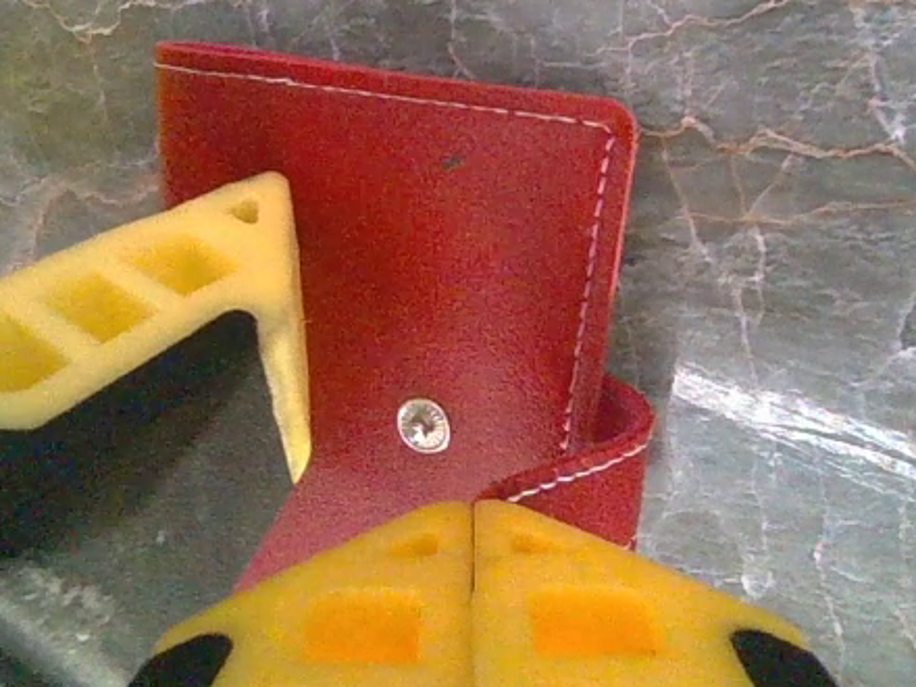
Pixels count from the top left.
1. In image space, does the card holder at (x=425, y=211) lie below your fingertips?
No.
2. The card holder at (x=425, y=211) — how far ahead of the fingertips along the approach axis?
Roughly 1.6 in ahead of the tips.
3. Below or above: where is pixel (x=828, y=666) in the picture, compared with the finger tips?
In the picture, pixel (x=828, y=666) is below the finger tips.
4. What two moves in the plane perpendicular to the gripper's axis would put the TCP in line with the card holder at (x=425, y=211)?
Move the gripper 0.3 in to the left and 0.9 in up.
